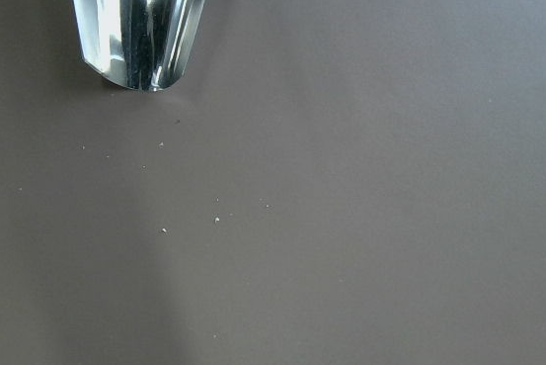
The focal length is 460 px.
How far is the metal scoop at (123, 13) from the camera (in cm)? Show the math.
Real size ~ 8.1 cm
Edges: (76, 13), (200, 13)
Size in the image = 200 - 76 = 124 px
Distance from the camera = focal length * real size / size in the image = 460 * 8.1 / 124 = 30.0 cm
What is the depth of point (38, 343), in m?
0.33
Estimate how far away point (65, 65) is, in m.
0.33
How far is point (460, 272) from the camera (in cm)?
34.6
